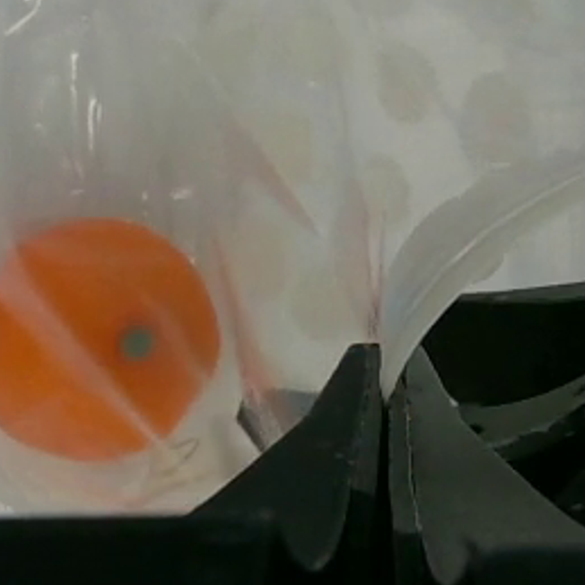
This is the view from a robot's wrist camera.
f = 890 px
estimated width of the small orange: 80 millimetres
camera range to the small orange: 296 millimetres
